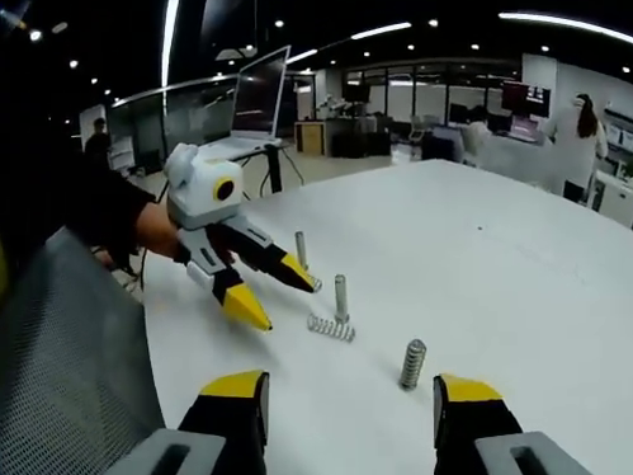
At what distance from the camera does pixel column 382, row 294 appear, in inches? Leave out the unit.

12.9

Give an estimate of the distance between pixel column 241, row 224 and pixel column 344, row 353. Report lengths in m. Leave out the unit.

0.183

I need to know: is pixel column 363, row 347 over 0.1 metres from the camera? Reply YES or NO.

YES

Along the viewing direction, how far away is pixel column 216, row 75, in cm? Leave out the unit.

489.8

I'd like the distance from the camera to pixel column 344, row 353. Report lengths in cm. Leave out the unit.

25.0

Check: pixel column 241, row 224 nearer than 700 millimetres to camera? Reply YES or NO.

YES

